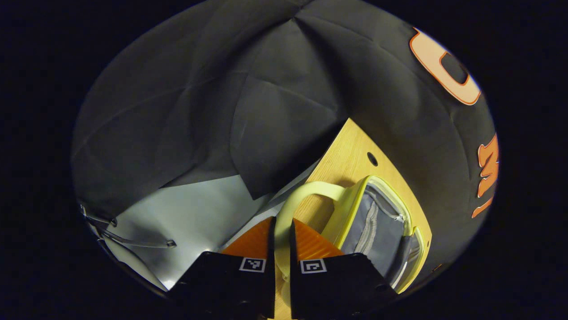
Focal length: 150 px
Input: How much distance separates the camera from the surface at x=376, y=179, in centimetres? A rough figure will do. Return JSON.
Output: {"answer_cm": 21}
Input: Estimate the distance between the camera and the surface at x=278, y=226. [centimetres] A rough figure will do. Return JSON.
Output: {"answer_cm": 13}
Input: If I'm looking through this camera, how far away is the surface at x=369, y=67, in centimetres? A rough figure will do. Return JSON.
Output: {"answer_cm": 30}
